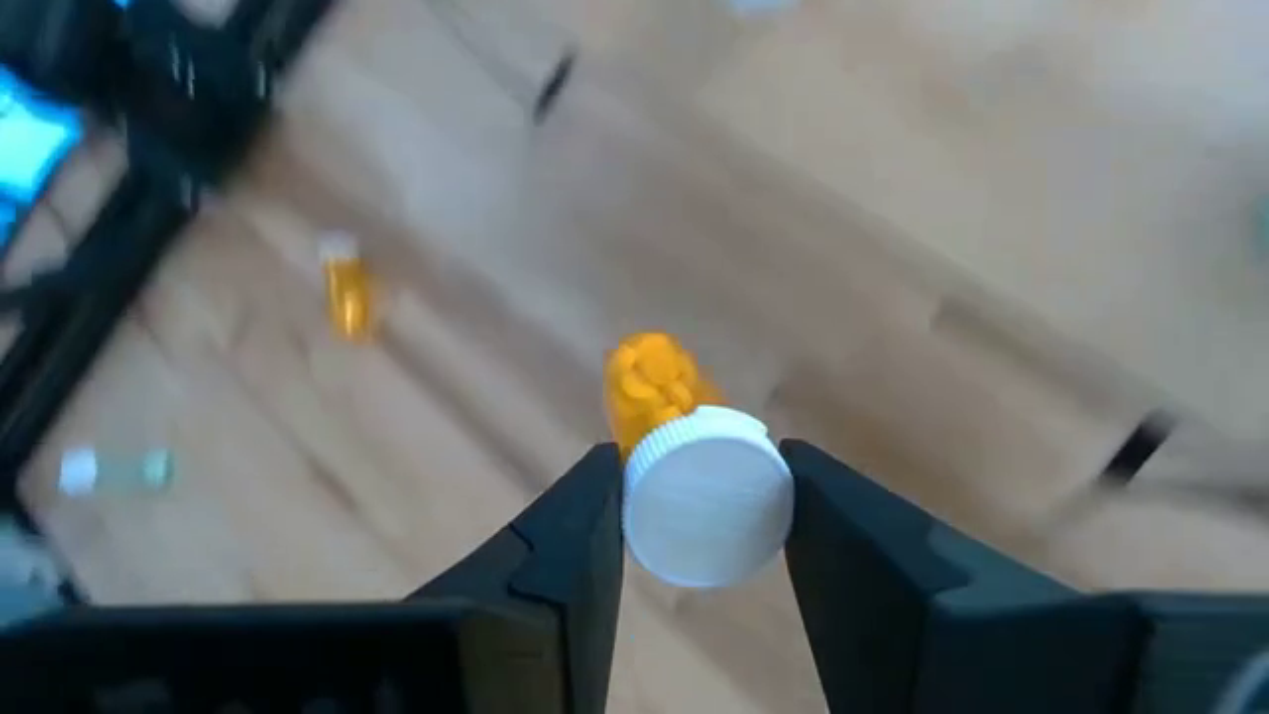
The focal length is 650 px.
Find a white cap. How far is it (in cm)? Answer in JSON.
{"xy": [706, 508], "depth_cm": 9.3}
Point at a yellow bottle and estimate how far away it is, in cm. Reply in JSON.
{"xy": [349, 286], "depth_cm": 45.4}
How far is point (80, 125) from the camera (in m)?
0.59
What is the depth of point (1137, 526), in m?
0.30
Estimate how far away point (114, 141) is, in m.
0.57
